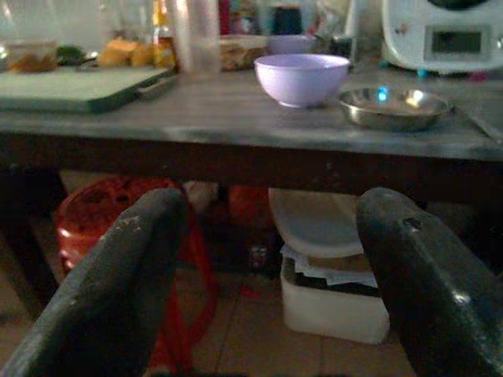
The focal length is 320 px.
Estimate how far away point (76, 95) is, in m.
0.49
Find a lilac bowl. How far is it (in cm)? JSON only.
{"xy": [299, 80], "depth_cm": 43.0}
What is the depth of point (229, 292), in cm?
106.0
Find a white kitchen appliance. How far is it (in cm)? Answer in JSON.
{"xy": [437, 35], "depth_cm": 65.7}
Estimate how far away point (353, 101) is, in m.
0.45
